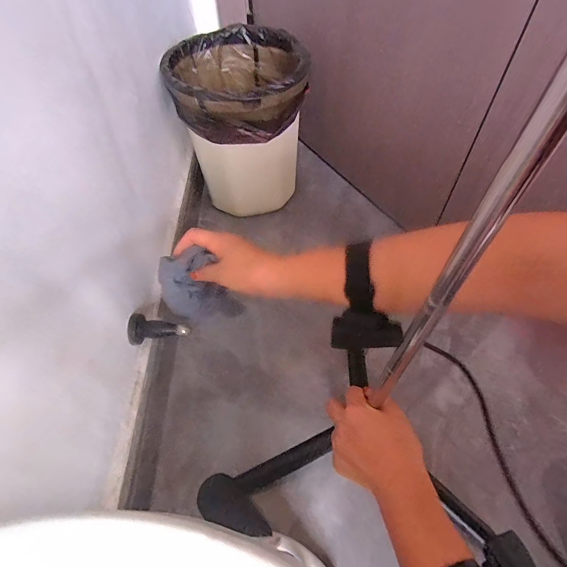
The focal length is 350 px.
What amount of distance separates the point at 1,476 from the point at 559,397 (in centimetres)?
70.6

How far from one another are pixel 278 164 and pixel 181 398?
49.4cm

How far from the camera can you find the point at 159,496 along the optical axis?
0.481 m

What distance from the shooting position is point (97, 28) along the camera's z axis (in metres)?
0.404

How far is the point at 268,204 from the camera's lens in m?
0.786

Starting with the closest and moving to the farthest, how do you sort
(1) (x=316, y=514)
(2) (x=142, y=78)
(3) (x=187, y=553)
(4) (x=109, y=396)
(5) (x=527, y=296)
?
1. (3) (x=187, y=553)
2. (5) (x=527, y=296)
3. (4) (x=109, y=396)
4. (1) (x=316, y=514)
5. (2) (x=142, y=78)

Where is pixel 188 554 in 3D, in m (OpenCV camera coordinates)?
(-0.023, 0.065, 0.085)

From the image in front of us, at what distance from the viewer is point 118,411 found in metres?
0.440

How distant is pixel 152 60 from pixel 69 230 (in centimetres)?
41.8

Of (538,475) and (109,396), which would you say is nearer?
(109,396)

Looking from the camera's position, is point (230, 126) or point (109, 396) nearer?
point (109, 396)

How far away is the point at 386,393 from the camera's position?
1.306 ft

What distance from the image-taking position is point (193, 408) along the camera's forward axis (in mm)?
570

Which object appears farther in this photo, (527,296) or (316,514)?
(316,514)

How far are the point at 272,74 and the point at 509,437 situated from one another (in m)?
0.809

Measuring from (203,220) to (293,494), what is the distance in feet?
1.885

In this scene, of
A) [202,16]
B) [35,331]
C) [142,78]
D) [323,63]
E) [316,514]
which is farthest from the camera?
[202,16]

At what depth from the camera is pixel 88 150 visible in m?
0.377

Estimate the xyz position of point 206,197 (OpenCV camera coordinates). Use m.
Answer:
(-0.182, -0.204, 0.838)

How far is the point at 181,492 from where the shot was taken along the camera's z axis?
49.2 centimetres

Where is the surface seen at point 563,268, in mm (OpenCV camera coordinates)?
(197, -11, 248)

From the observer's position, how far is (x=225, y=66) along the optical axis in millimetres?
761

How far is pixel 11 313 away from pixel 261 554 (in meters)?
0.287
